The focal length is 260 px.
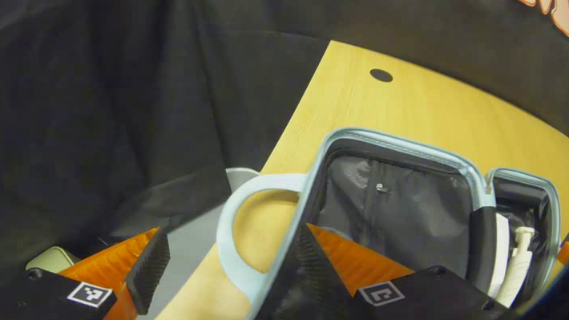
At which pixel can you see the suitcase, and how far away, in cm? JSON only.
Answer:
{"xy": [404, 144], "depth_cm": 28.8}

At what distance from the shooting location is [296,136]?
37.1cm

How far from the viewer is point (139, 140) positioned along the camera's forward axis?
1.887 feet

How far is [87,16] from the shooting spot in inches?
10.85

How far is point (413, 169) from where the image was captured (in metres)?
0.295

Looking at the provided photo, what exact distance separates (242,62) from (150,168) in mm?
436

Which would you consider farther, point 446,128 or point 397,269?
point 446,128

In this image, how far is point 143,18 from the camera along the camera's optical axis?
387mm

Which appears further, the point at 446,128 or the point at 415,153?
the point at 446,128

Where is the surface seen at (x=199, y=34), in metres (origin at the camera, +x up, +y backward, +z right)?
(0.365, -0.556, -0.210)

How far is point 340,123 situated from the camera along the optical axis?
402 mm

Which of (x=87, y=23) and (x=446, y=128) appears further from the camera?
(x=446, y=128)

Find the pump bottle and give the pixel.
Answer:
[518, 265]

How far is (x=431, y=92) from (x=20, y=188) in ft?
3.005

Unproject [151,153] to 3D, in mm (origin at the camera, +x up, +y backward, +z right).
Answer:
(12, -631, -361)

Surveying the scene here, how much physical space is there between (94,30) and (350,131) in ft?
1.531

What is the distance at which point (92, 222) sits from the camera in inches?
20.72

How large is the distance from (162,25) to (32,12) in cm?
30.9

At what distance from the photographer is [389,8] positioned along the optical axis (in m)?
0.473
